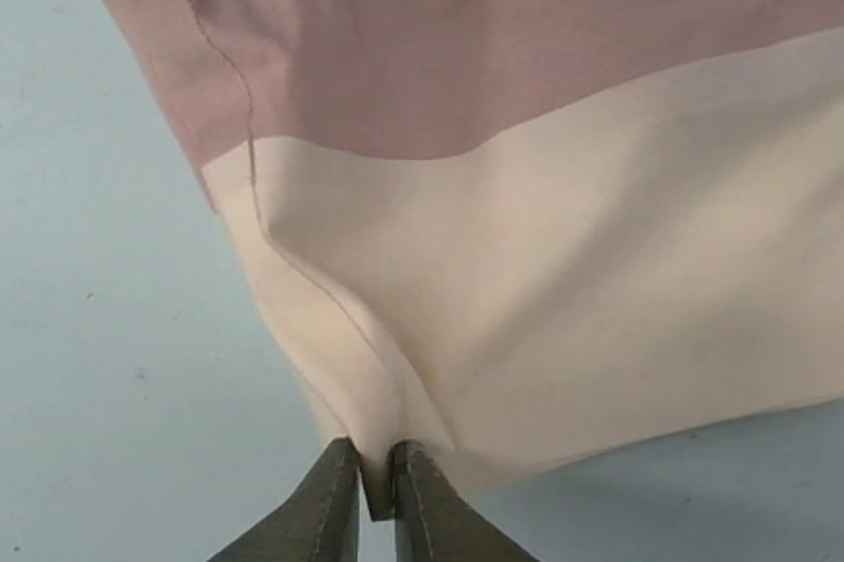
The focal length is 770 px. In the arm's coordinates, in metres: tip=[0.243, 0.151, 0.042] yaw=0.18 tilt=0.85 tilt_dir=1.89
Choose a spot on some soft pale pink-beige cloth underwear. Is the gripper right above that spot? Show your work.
Soft pale pink-beige cloth underwear: pixel (548, 160)
Going straight down, the gripper lands at: (376, 453)
Error right in the picture ≈ 0.034 m
Error up in the picture ≈ 0.059 m
Picture right, in the arm's axes = (cos(yaw), sin(yaw)) = (cos(0.18), sin(0.18)) = (0.984, 0.179)
Picture up, in the arm's axes = (-sin(yaw), cos(yaw)) = (-0.179, 0.984)
Move = error right * picture right + error up * picture up = 0.034 * (0.984, 0.179) + 0.059 * (-0.179, 0.984) = (0.023, 0.064) m
Goal = tip + move = (0.243, 0.151) + (0.023, 0.064) = (0.266, 0.215) m
Length of the move = sqrt(0.023^2 + 0.064^2) = 0.068 m
Lined up (within 0.02 m)? 0.068 >= 0.02, so no
